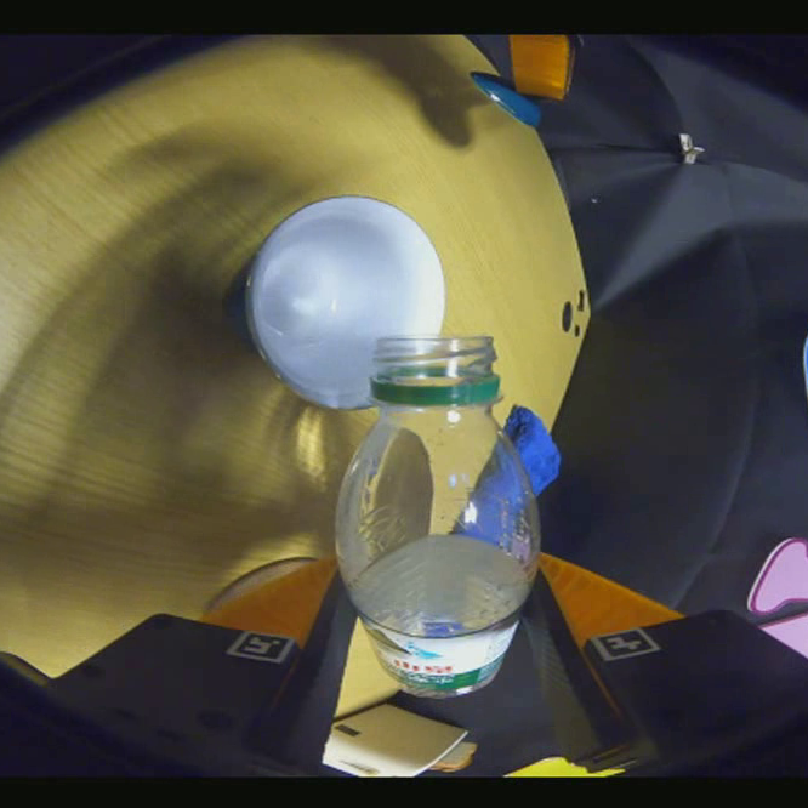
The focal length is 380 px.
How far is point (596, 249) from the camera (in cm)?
55.1
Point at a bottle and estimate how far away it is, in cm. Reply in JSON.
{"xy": [438, 507], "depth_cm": 9.3}
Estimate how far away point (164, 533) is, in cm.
11.5
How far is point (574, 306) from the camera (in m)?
0.532
